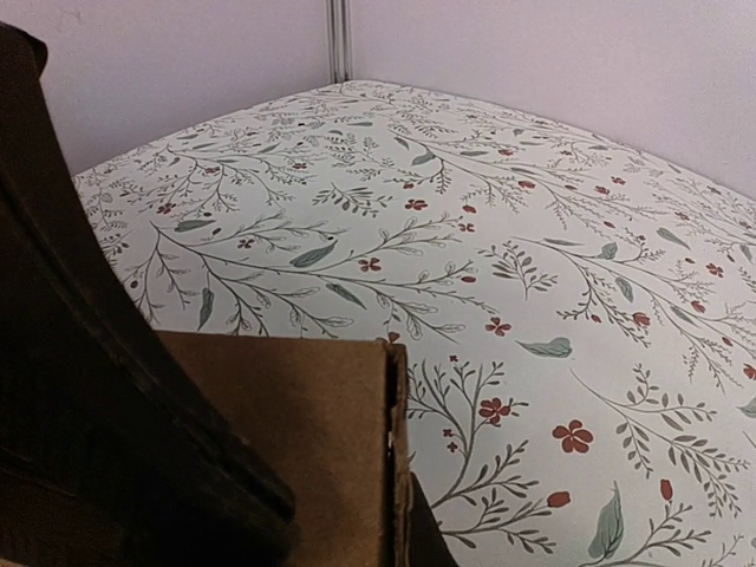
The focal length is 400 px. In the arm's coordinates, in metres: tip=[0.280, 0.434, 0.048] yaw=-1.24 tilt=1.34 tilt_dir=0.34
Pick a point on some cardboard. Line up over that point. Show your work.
Cardboard: at (319, 406)
Where the gripper would land: (384, 488)
Offset right in the image ≈ -0.009 m
Offset up in the image ≈ -0.005 m (measured in the arm's xy plane; from this camera angle, the point appears above the landing spot)
Image right, in the arm's axes = (cos(yaw), sin(yaw)) = (cos(-1.24), sin(-1.24)) = (0.325, -0.946)
Image up, in the arm's axes = (-sin(yaw), cos(yaw)) = (0.946, 0.325)
Move = offset right × image right + offset up × image up = -0.009 × (0.325, -0.946) + (-0.005) × (0.946, 0.325) = (-0.008, 0.007) m
Goal = tip + move = (0.280, 0.434) + (-0.008, 0.007) = (0.272, 0.441) m
Distance to move = √((-0.008)² + 0.007²) = 0.011 m
Lined up before the move (within 0.02 m)? 0.011 < 0.02, so yes
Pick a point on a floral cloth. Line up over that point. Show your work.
Floral cloth: at (562, 277)
Where the gripper would land: (384, 488)
Offset right in the image ≈ 0.108 m
Offset up in the image ≈ 0.136 m
Image right, in the arm's axes = (cos(yaw), sin(yaw)) = (cos(-1.24), sin(-1.24)) = (0.325, -0.946)
Image up, in the arm's axes = (-sin(yaw), cos(yaw)) = (0.946, 0.325)
Move = offset right × image right + offset up × image up = 0.108 × (0.325, -0.946) + 0.136 × (0.946, 0.325) = (0.164, -0.058) m
Goal = tip + move = (0.280, 0.434) + (0.164, -0.058) = (0.444, 0.376) m
Distance to move = √(0.164² + (-0.058)²) = 0.174 m
Lined up before the move (within 0.02 m)? 0.174 ≥ 0.02, so no
